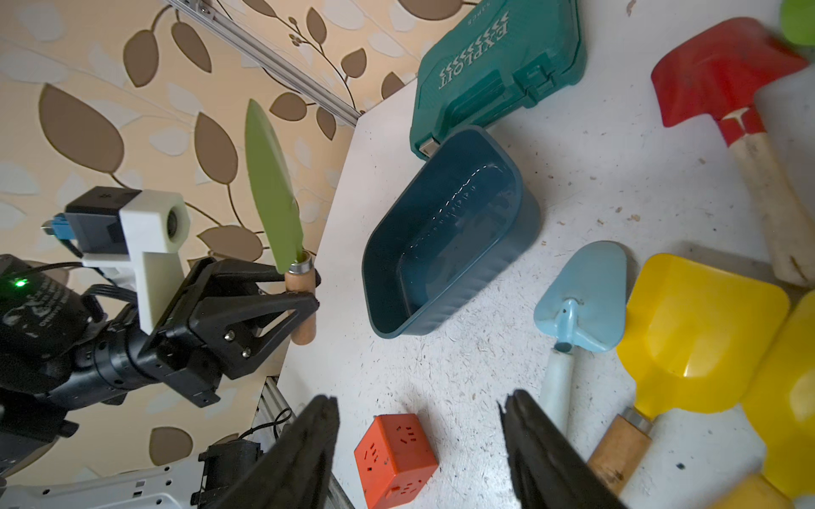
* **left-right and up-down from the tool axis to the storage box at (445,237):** Right by 40 mm and down by 76 mm.
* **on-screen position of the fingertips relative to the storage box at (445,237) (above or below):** Below.
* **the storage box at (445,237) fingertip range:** 311 mm.
